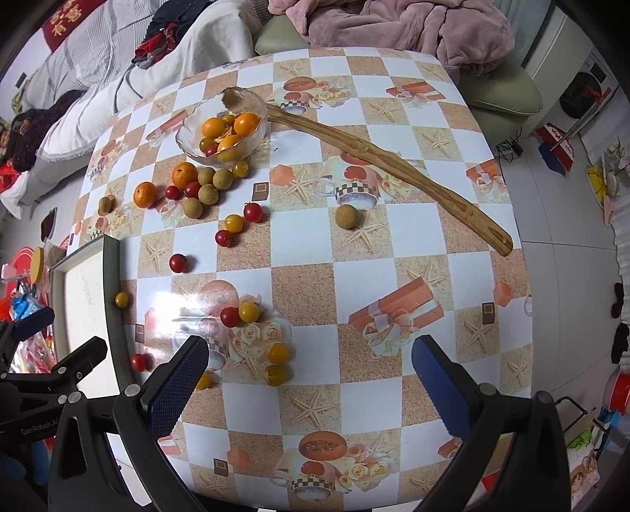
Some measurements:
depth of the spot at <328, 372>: 23.3 centimeters.
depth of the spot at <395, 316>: 23.7 centimeters.
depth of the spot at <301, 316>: 24.7 centimeters.
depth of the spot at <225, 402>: 23.5 centimeters.
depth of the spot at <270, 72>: 31.8 centimeters.
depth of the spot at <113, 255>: 27.0 centimeters.
